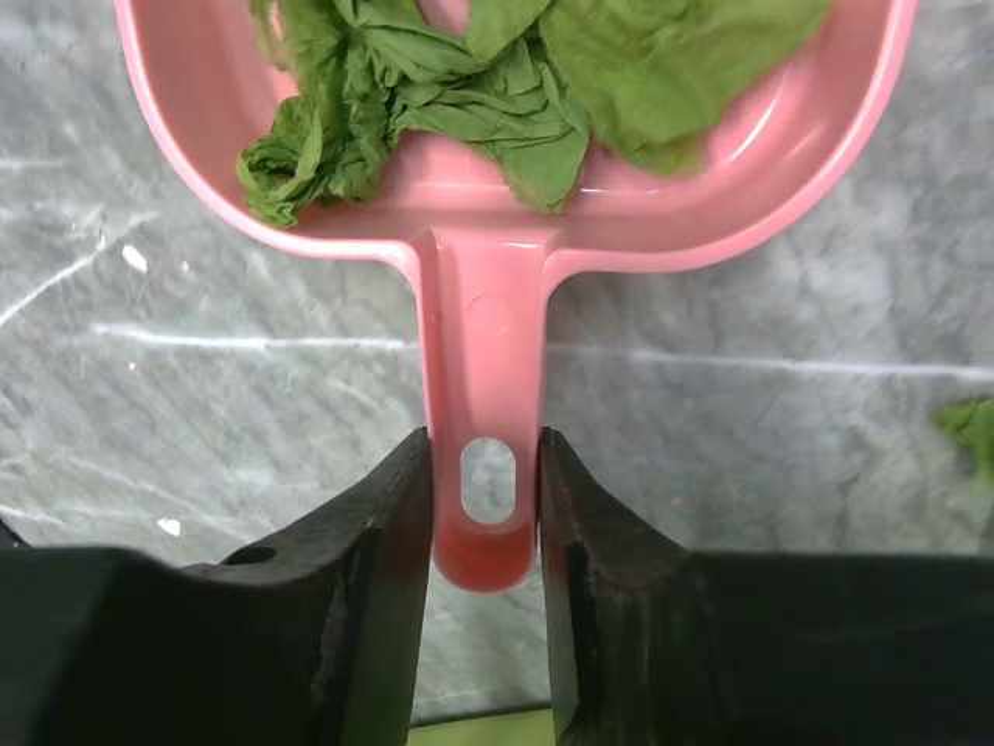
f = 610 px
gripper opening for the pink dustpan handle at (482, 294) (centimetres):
2.5
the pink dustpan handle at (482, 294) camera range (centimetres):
12.8
